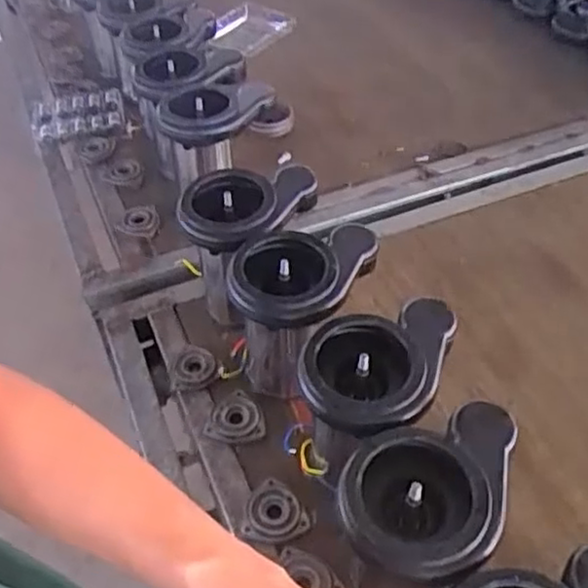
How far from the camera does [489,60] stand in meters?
1.385

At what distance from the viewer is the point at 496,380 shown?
855mm

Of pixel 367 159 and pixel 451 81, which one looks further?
pixel 451 81

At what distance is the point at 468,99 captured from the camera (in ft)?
4.506

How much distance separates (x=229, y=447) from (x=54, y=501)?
0.355 meters

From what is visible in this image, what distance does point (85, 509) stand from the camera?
1.422ft

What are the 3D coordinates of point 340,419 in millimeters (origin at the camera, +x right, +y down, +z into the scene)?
(40, 109, 600)

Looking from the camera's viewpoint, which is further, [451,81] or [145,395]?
[451,81]

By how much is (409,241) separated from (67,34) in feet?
3.172

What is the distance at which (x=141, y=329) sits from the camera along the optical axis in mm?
960

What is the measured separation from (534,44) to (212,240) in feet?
3.392

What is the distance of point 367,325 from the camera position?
66.9 cm

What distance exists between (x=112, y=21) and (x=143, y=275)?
474 mm

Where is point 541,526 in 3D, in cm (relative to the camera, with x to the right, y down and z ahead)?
(25.2, 23.6, 70.9)

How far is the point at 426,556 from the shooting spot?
50.4 cm

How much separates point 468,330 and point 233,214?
0.348 m

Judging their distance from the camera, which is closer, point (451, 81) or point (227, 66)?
point (227, 66)

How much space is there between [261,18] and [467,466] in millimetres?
1263

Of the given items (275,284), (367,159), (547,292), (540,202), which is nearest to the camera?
(275,284)

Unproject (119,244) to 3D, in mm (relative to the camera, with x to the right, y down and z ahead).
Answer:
(-263, -74, 1020)

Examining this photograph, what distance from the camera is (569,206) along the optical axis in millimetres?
1062

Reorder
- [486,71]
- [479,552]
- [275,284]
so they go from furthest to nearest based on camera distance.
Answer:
[486,71], [275,284], [479,552]

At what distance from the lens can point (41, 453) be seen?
43.9 centimetres
